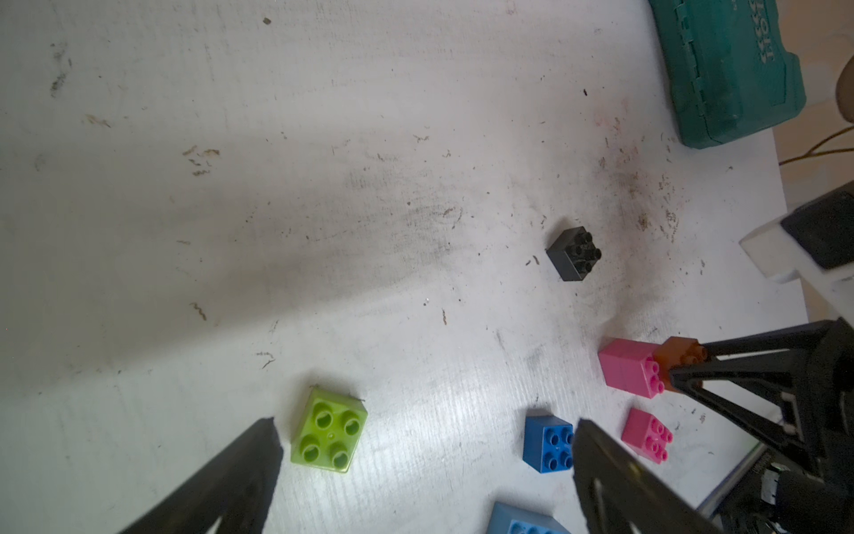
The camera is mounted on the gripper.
The gripper's remaining advance to be level with the green brick is 44 mm.
The lateral shift required before the jaws line up with the green brick is 51 mm left.
